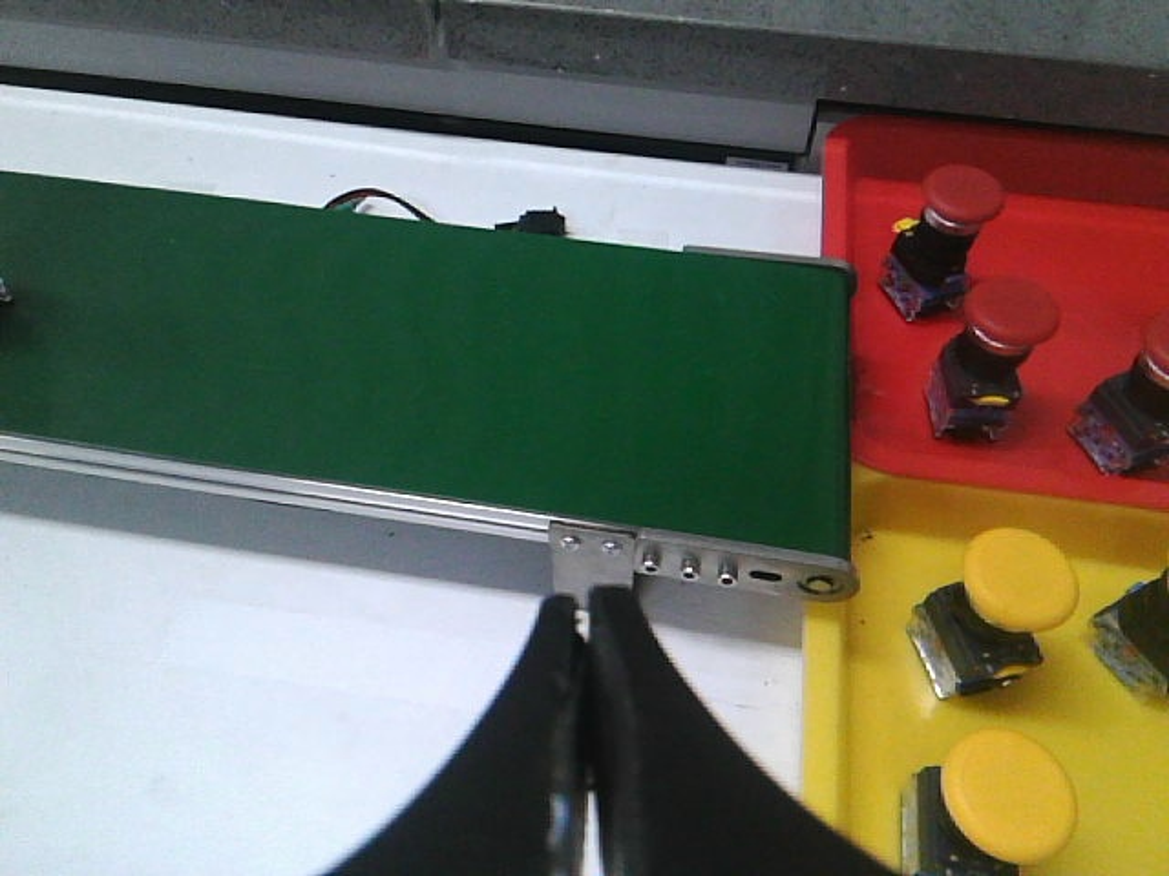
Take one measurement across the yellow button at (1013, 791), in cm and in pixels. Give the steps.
True size ≈ 3.7 cm
Edge pixels: (968, 837), (1052, 753)
Apparent size = √((1052 − 968)² + (837 − 753)²) = 119 px
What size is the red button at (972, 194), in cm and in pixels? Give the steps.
True size ≈ 3.5 cm
Edge pixels: (925, 194), (1003, 194)
Apparent size = 1003 − 925 = 78 px
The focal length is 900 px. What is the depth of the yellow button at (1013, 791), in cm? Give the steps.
Distance from the camera = focal length × true size ÷ apparent size = 900 × 3.7 ÷ 119 = 28.0 cm
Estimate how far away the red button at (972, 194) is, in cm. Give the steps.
Distance from the camera = focal length × true size ÷ apparent size = 900 × 3.5 ÷ 78 = 40.4 cm
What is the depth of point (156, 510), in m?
0.418
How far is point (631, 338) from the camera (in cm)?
38.2
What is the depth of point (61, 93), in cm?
60.8
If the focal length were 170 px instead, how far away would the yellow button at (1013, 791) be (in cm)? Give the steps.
Distance from the camera = focal length × true size ÷ apparent size = 170 × 3.7 ÷ 119 = 5.3 cm
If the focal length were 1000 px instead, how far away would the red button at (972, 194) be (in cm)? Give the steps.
Distance from the camera = focal length × true size ÷ apparent size = 1000 × 3.5 ÷ 78 = 44.9 cm
